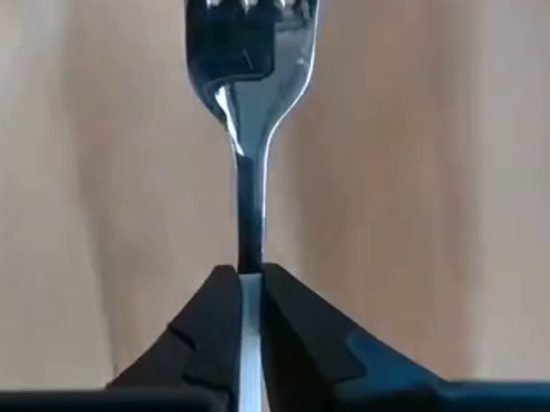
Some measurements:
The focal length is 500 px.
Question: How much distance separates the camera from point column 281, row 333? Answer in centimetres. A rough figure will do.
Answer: Approximately 8 centimetres.

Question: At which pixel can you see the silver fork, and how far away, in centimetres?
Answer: column 252, row 16, 10 centimetres

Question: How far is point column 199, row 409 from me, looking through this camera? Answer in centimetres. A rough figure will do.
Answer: The camera is 3 centimetres from point column 199, row 409.

